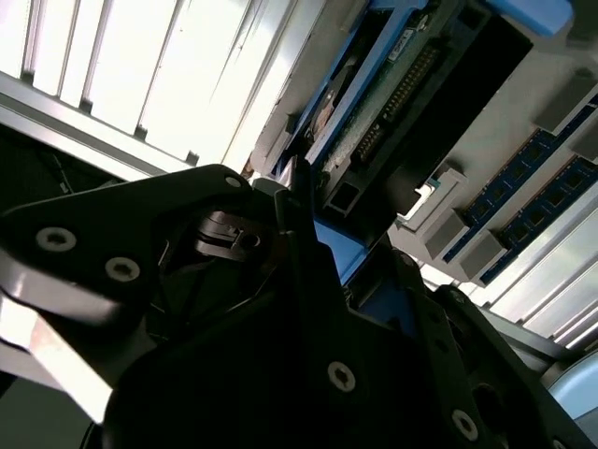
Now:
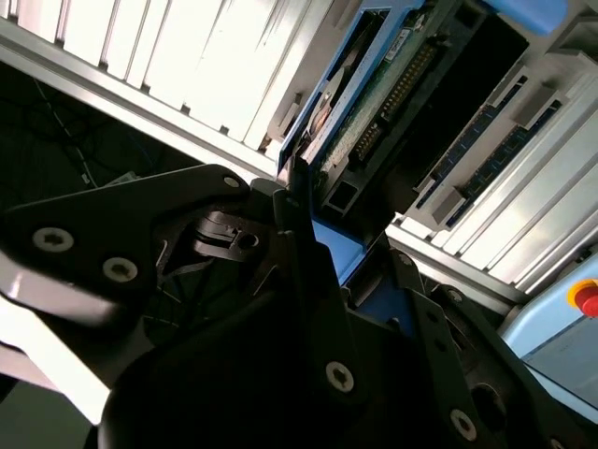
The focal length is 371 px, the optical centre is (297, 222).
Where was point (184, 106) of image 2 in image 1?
[140, 130]
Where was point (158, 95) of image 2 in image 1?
[105, 117]
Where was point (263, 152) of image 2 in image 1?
hidden
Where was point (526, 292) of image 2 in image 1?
[567, 346]
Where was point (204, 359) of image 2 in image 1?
on the gripper
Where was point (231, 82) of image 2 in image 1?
[198, 100]
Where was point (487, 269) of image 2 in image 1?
[521, 322]
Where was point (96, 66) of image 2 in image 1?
[20, 80]
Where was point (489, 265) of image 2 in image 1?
[523, 317]
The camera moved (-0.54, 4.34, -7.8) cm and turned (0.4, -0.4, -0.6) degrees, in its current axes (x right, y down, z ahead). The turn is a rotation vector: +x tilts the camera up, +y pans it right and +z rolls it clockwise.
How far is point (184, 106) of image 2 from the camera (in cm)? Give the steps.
Same point in image 1: (140, 130)
Lens distortion: small
Corrected for the turn = (140, 130) rotated by (-0.4, 0.4, 0.6) degrees = (144, 131)
Disparity in x = 144 - 184 = -40 px
Pixels from centre = 144 - 297 = -153 px
Depth = (focal length * move right - pixels from centre * move ahead) / disparity = (371 * (-0.54) - (-153) * (-7.8)) / (-40) = (-200.34 - 1193.4) / (-40) = -1393.74 / (-40) = 34.8 cm
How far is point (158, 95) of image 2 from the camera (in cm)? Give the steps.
Same point in image 1: (105, 117)
Lens distortion: small
Corrected for the turn = (105, 117) rotated by (-0.4, 0.4, 0.6) degrees = (110, 118)
Disparity in x = 110 - 158 = -48 px
Pixels from centre = 110 - 297 = -187 px
Depth = (focal length * move right - pixels from centre * move ahead) / disparity = (371 * (-0.54) - (-187) * (-7.8)) / (-48) = (-200.34 - 1458.6) / (-48) = -1658.94 / (-48) = 34.6 cm
